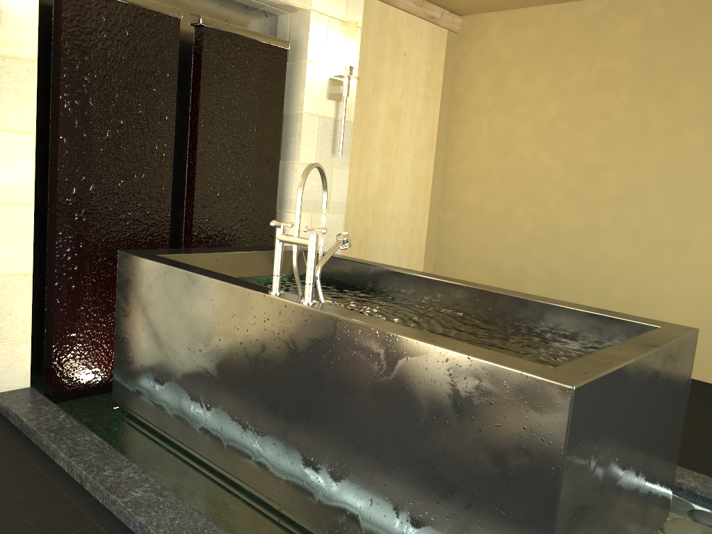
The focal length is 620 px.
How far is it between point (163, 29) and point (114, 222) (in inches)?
39.2

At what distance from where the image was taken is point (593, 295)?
4.72 meters

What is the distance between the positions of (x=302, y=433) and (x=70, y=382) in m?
1.58

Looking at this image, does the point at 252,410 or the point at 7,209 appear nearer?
the point at 252,410

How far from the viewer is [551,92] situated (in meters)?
4.89

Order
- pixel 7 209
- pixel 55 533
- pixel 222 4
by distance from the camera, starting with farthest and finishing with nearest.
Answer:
pixel 222 4, pixel 7 209, pixel 55 533

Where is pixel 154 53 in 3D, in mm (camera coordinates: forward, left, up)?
(3066, 1001, 1013)

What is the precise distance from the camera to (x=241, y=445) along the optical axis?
222 centimetres

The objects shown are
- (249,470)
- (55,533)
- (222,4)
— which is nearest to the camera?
(55,533)

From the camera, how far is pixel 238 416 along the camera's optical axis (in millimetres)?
2223

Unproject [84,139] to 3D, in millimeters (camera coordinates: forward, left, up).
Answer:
(2876, 1267, 551)

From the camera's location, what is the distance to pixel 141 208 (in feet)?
10.3

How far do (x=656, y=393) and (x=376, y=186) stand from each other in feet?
10.8

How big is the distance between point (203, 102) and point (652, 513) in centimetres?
277

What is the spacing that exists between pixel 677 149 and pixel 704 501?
2660mm

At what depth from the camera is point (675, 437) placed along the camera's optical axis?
7.05 ft

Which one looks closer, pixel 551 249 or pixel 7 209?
pixel 7 209

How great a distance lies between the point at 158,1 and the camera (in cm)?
334

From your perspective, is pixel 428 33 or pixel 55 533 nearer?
pixel 55 533

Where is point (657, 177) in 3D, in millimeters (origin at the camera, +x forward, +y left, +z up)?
(4385, -2144, 569)

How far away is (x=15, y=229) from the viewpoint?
2.70m

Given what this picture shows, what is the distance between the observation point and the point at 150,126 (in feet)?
10.2

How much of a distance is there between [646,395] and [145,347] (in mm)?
1950
